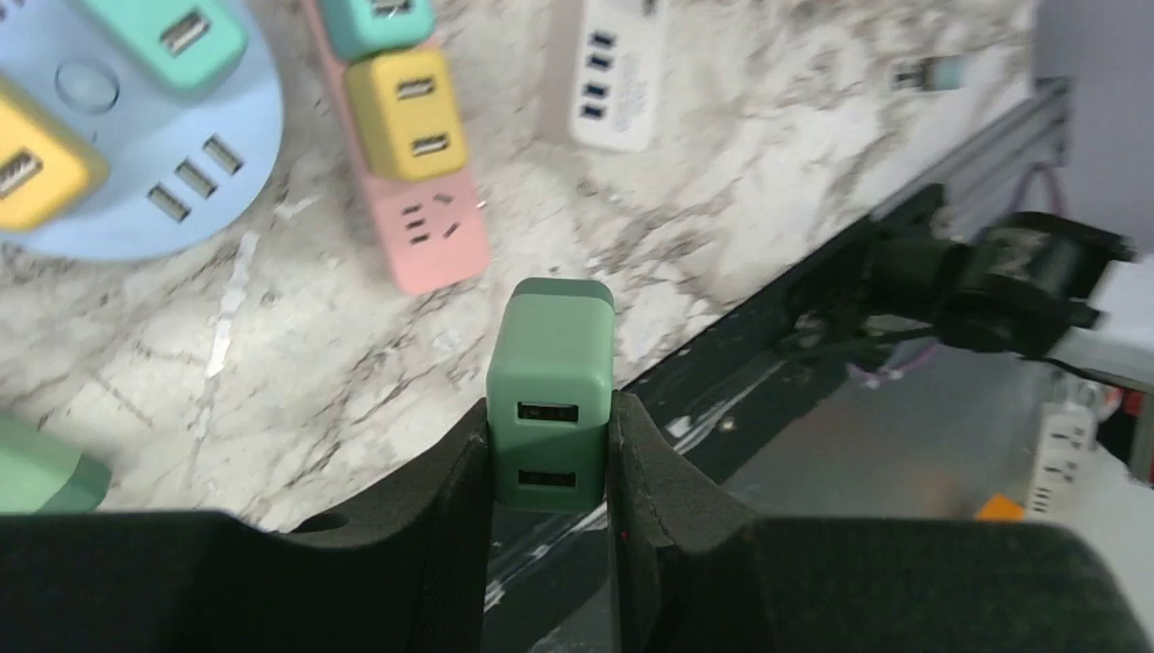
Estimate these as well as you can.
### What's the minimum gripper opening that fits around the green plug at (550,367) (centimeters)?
I'd put it at 2.5 centimeters.

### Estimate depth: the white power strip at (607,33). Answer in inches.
It's about 10.5 inches away.

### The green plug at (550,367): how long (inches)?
That's around 2.1 inches.

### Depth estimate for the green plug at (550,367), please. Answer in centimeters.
The depth is 11.8 centimeters.

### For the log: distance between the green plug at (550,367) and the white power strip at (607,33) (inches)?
They're about 8.2 inches apart.

